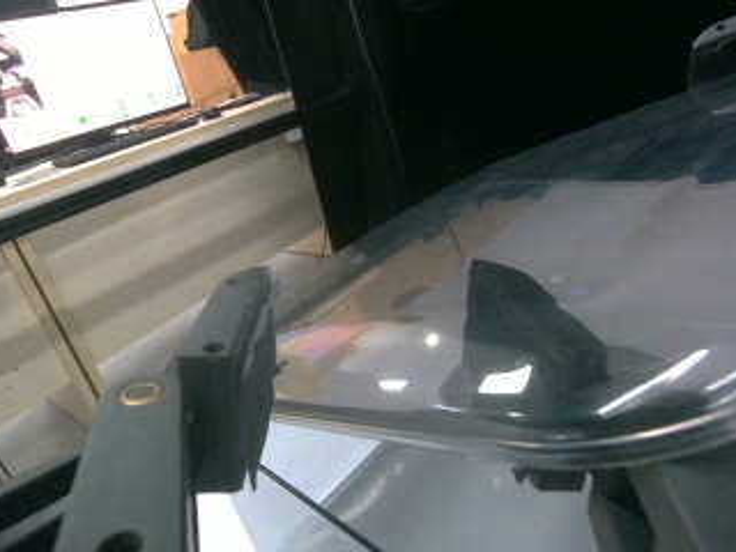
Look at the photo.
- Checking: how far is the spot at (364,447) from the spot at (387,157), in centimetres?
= 122.0
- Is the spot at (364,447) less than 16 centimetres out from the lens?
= no
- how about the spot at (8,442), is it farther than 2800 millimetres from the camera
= no
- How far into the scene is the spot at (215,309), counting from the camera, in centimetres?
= 9.1
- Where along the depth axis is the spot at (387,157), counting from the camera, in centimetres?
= 141.1
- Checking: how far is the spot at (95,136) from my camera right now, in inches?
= 57.3
